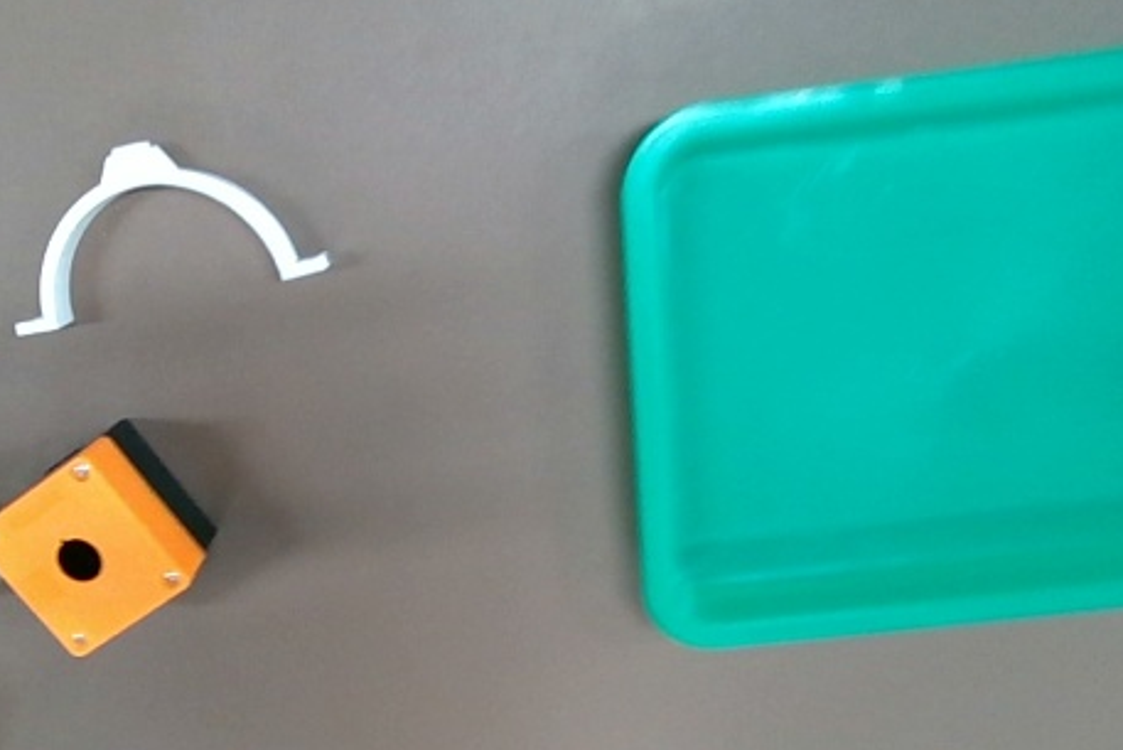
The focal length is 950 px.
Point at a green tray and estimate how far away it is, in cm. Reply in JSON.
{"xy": [917, 293], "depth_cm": 45.3}
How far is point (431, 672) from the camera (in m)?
0.53
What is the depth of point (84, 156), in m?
0.44
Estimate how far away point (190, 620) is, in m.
0.52
